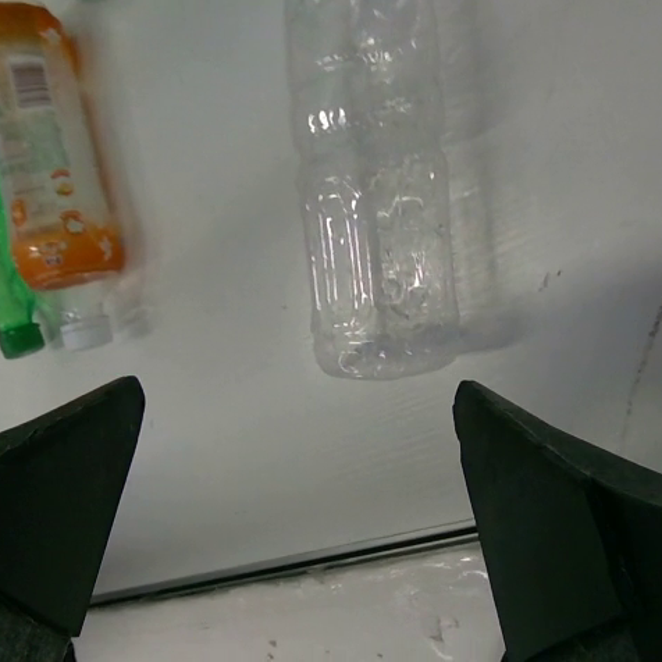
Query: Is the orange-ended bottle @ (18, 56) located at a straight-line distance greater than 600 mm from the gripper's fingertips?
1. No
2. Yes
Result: 1. No
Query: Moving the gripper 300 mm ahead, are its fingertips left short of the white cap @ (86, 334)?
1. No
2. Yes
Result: 1. No
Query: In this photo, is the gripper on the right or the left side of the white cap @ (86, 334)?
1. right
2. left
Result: 1. right
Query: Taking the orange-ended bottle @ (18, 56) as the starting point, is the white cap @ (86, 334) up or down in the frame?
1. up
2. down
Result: 2. down
